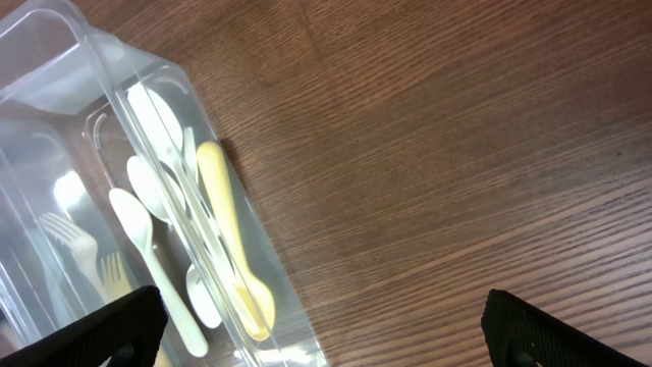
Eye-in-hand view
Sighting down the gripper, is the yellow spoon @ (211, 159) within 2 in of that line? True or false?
false
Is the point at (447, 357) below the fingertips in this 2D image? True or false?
True.
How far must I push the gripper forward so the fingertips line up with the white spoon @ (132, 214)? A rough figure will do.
Looks like 16 cm.
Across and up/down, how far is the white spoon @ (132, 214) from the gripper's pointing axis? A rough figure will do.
Shift 16 cm left and 6 cm down.
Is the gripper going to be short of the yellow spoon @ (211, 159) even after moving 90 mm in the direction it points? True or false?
true
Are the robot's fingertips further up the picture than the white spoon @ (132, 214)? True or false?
False.
